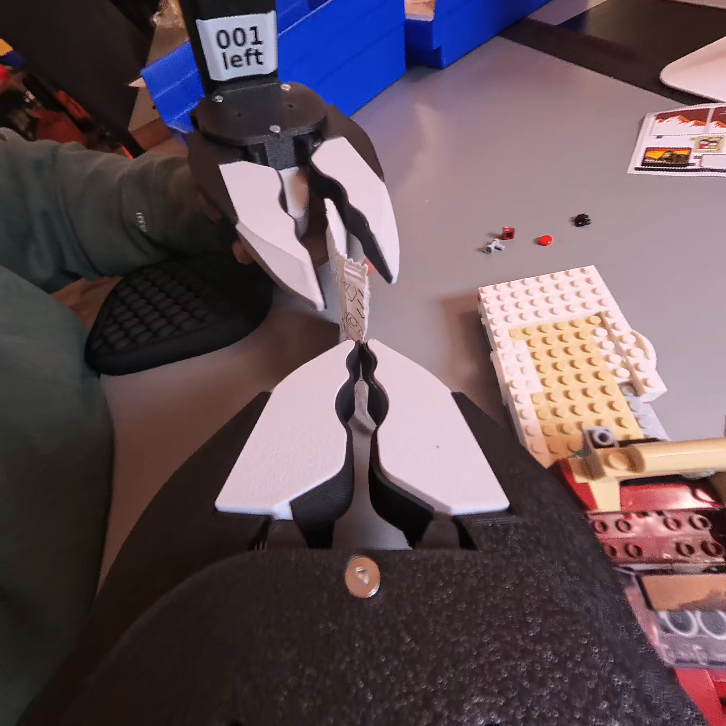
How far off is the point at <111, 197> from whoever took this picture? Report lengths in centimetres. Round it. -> 29 centimetres from the camera.
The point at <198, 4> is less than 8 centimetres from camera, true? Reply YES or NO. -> NO
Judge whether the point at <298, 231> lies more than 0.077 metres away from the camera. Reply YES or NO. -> YES
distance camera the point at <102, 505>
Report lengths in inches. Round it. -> Roughly 8 inches.
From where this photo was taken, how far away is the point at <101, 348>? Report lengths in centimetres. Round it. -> Maybe 27 centimetres.
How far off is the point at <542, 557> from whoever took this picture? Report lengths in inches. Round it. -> 2 inches from the camera.
